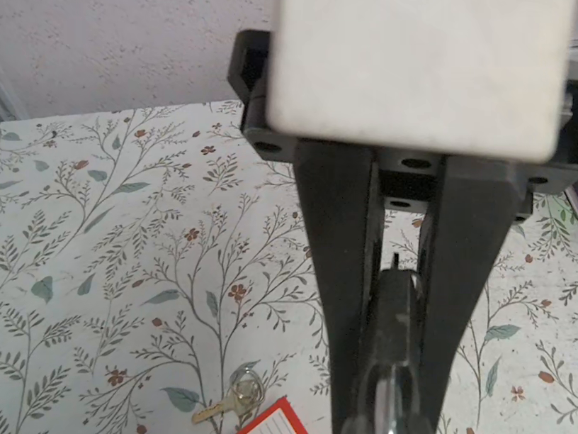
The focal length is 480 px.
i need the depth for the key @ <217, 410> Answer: 38.1 cm
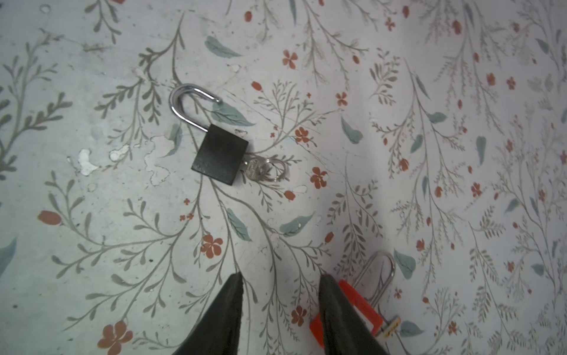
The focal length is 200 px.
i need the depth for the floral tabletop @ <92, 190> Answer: 12.1 cm
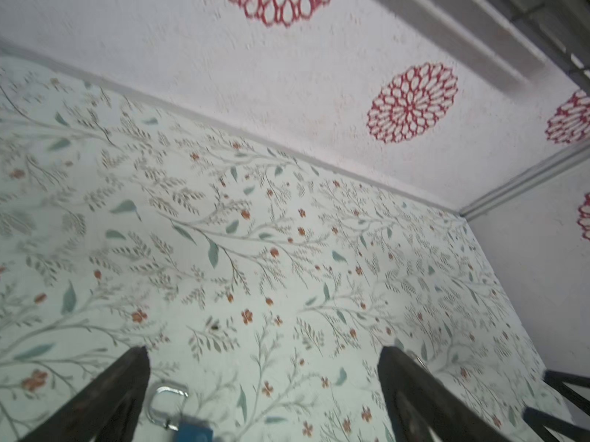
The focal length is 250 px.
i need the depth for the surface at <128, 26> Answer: 35.6 cm
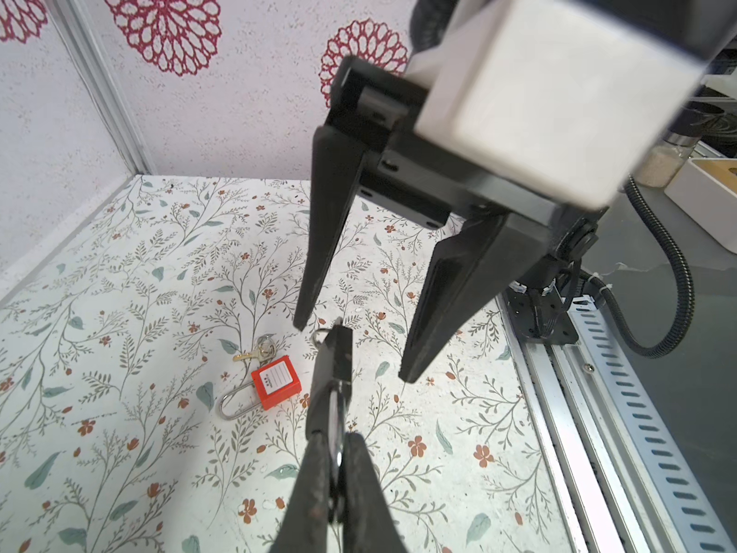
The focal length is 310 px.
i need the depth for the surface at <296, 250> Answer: 50.1 cm
